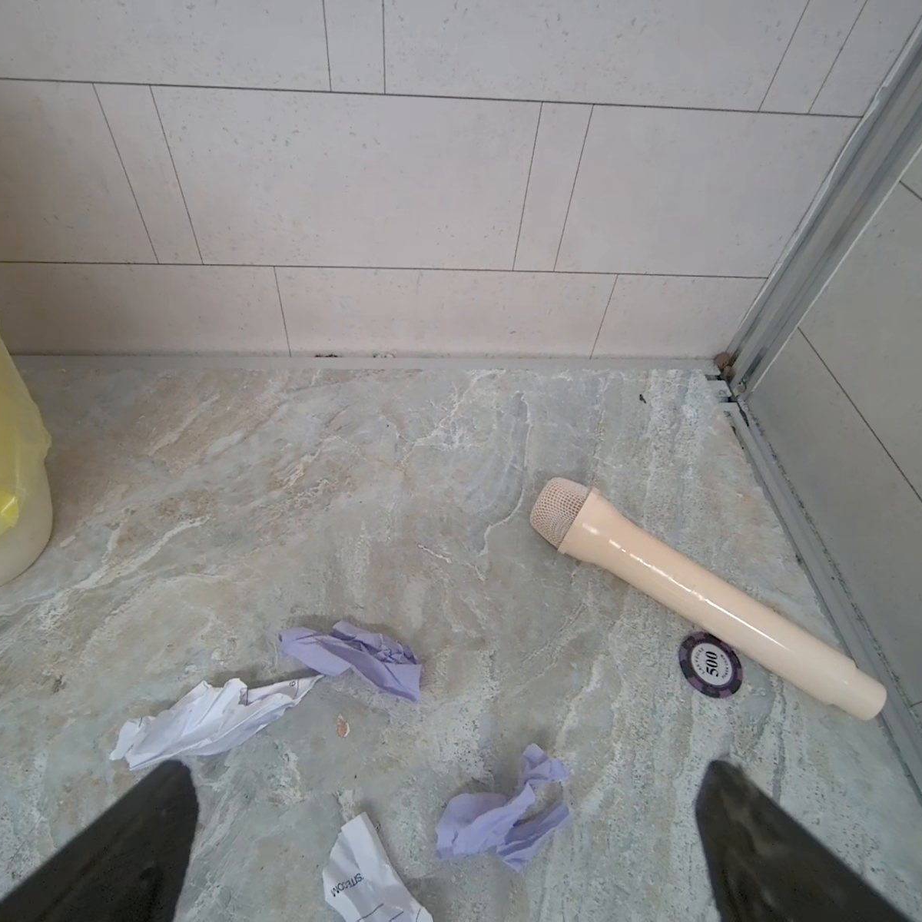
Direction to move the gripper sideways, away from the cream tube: left.
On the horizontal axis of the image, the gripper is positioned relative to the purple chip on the left.
